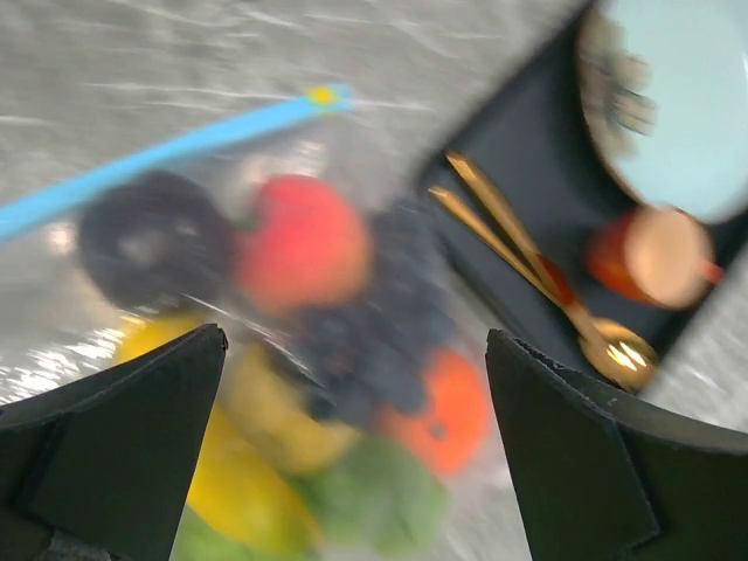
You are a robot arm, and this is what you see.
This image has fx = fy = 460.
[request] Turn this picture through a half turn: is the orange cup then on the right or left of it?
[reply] Left.
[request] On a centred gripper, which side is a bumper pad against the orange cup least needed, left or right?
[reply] Left.
